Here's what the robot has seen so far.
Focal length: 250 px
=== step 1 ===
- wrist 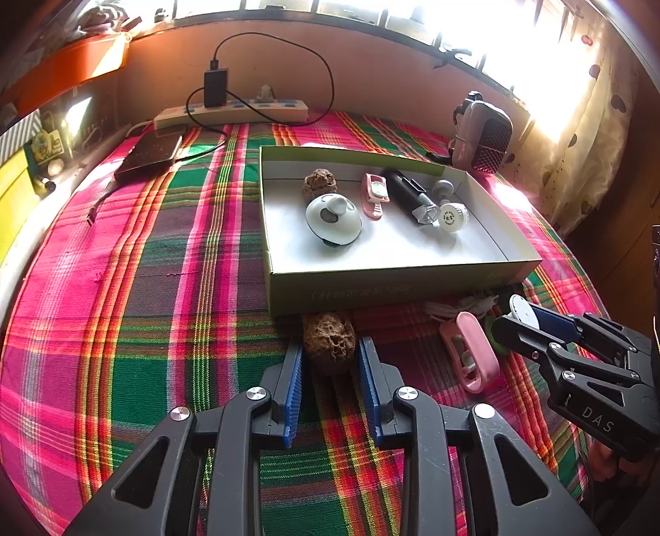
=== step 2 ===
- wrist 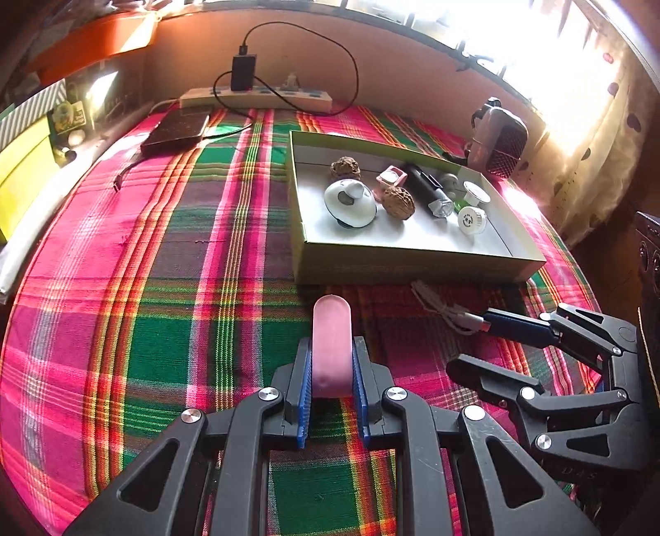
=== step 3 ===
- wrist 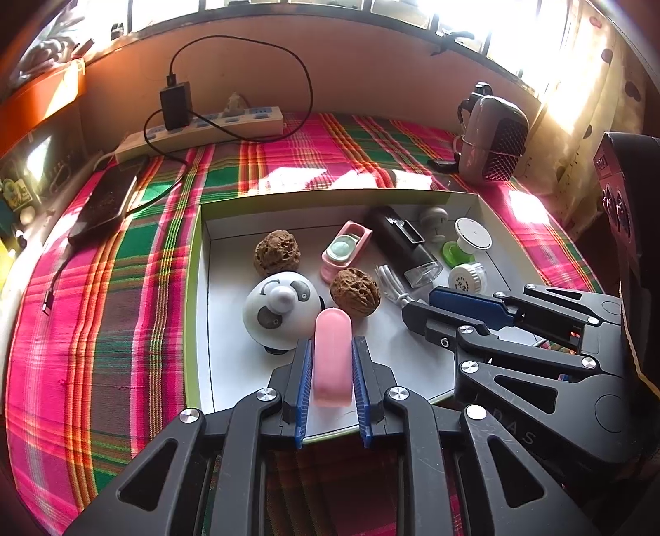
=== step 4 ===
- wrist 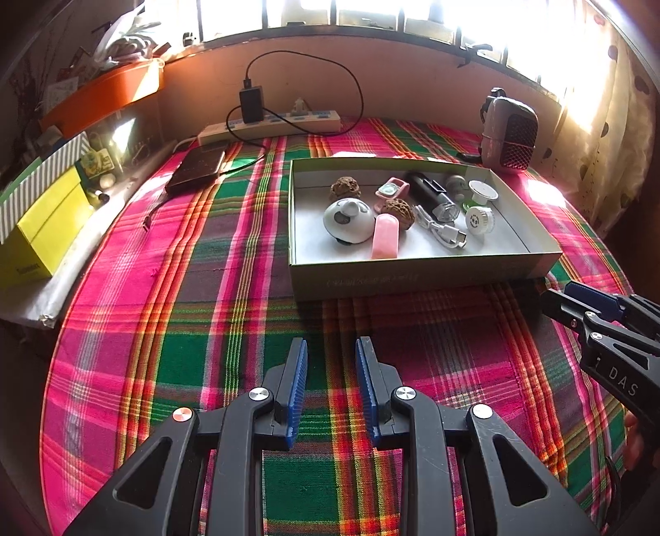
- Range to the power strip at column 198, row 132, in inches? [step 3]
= 10.2
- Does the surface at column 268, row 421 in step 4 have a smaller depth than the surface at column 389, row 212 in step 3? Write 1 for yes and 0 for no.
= 1
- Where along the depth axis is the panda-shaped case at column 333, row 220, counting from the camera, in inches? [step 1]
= 6.6
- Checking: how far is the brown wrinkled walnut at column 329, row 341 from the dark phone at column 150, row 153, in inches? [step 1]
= 11.4
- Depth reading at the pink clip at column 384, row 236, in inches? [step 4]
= 6.8
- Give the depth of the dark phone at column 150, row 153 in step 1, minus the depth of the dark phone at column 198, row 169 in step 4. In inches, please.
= -2.7
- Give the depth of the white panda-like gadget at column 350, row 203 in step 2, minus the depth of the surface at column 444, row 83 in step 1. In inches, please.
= -9.2
